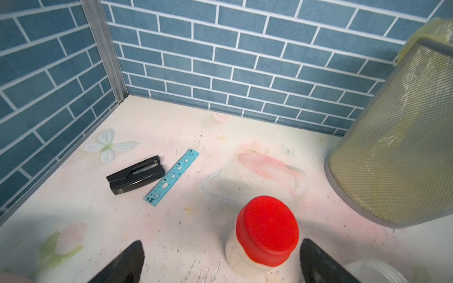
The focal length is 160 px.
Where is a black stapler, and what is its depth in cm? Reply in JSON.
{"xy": [136, 175], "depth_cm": 32.1}
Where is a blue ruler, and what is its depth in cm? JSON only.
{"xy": [171, 177], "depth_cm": 35.4}
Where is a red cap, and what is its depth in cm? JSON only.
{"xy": [267, 232], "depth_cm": 17.6}
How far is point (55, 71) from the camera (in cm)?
37.0
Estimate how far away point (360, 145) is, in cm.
33.3
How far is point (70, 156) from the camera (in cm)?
35.5
